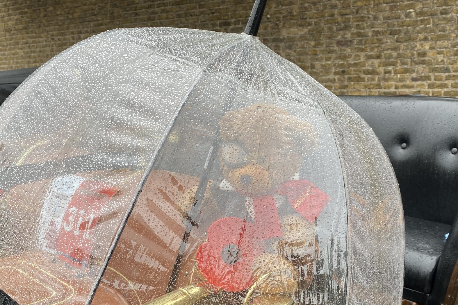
Along the camera's viewing axis, the teddy bear at (263, 204) is 131 centimeters out.
The clear dome umbrella at (181, 231) appears at a camera distance of 130 centimeters.
